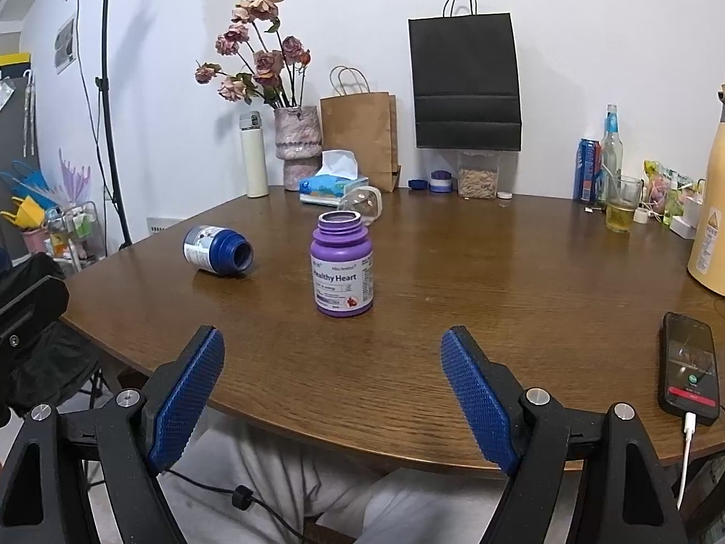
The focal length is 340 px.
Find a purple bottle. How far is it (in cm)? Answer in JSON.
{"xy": [339, 247], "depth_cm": 31.5}
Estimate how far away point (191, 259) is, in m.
0.438
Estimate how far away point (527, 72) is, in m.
0.673
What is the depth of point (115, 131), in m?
1.358
